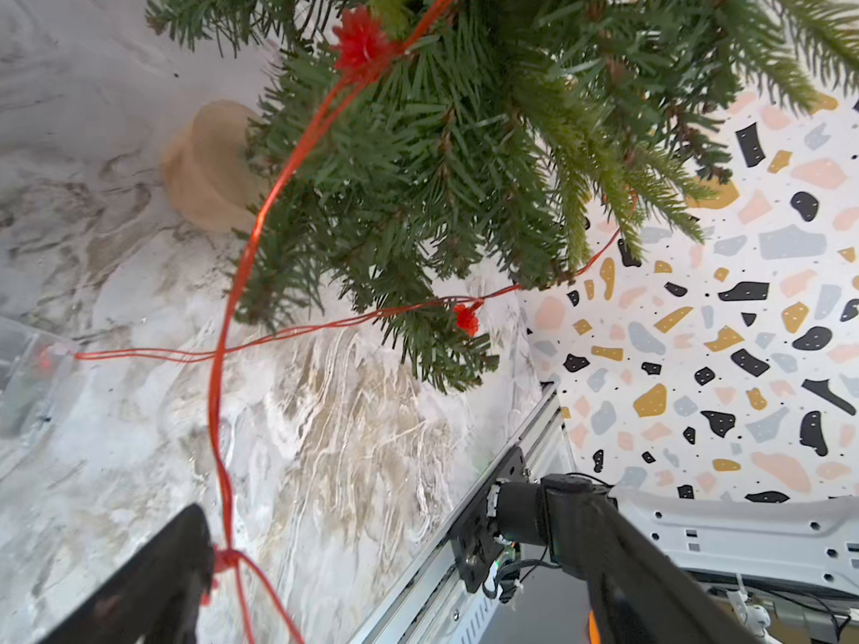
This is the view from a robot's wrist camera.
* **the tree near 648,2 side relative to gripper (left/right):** Right
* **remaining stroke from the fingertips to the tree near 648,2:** 3.9 in
